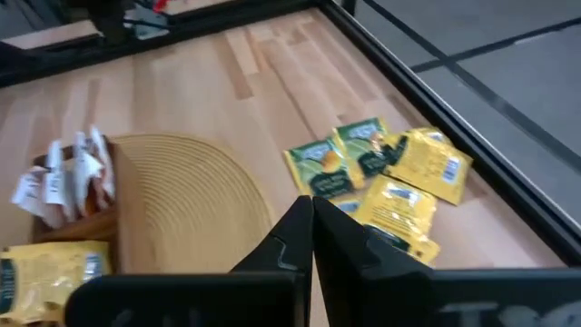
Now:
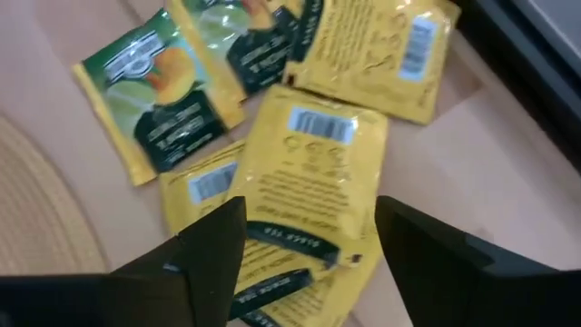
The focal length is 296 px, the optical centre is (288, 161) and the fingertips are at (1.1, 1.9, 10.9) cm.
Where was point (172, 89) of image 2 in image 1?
[330, 167]
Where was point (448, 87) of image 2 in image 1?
[468, 190]
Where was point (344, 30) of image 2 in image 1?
[415, 156]
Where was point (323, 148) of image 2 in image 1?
[403, 201]
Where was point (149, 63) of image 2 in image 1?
[321, 155]
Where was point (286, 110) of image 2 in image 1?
[385, 183]
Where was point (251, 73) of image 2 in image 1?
[368, 168]
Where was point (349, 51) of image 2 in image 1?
[417, 165]
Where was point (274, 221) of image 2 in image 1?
[377, 226]
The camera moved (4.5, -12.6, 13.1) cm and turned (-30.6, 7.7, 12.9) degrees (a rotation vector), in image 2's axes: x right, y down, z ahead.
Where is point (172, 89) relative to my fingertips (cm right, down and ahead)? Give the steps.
Same point in image 1: (330, 167)
Lens distortion: small
With the camera's turn undone = (330, 167) rotated by (30.6, -7.7, -12.9) degrees = (273, -11)
Parallax in x = 273 − 172 = 101 px
Pixels from centre = 273 − 288 = -15 px
Depth = (focal length × move right − pixels from centre × move ahead) / parallax = (296 × 4.5 − (-15) × 13.1) / 101 = (1332 − (-196.5)) / 101 = 1528.5 / 101 = 15.1 cm
Right of the camera = (x − centre x) × depth / focal length = (172 − 288) × 15.1 / 296 = -5.9 cm
Down from the camera = (y − centre y) × depth / focal length = (89 − 161) × 15.1 / 296 = -3.7 cm
Offset = (right, down, depth) − fingertips = (-5.9, -3.7, 15.1) − (1.1, 1.9, 10.9) = (-7.0, -5.6, 4.2) cm
Between the fingers? no
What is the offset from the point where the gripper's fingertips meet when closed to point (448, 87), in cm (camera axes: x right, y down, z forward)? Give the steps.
Same point in image 1: (468, 190)
Lens distortion: small
With the camera's turn undone = (468, 190) rotated by (30.6, -7.7, -12.9) degrees = (420, -13)
Parallax in y = -13 − 87 = -100 px
Pixels from centre = -13 − 161 = -174 px
Depth = (focal length × move down − pixels from centre × move ahead) / parallax = (296 × (-12.6) − (-174) × 13.1) / (-100) = (-3729.6 − (-2279.4)) / (-100) = -1450.2 / (-100) = 14.5 cm
Right of the camera = (x − centre x) × depth / focal length = (448 − 288) × 14.5 / 296 = 7.8 cm
Down from the camera = (y − centre y) × depth / focal length = (87 − 161) × 14.5 / 296 = -3.6 cm
Offset = (right, down, depth) − fingertips = (7.8, -3.6, 14.5) − (1.1, 1.9, 10.9) = (6.7, -5.5, 3.6) cm
Between the fingers? no
